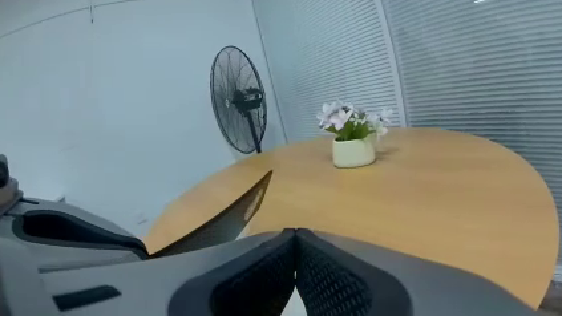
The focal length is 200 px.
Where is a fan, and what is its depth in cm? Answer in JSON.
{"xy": [237, 90], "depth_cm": 141.2}
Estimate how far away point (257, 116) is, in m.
1.503
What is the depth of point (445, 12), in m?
0.613
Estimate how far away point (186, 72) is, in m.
1.521
